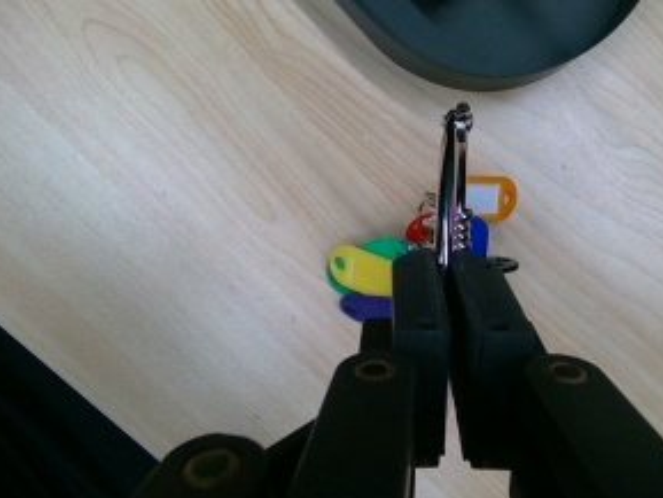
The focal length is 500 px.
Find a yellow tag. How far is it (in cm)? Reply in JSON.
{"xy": [359, 269], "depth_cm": 23.7}
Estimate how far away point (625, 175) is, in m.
0.256
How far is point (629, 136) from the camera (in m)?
0.253
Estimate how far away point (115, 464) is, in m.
0.262
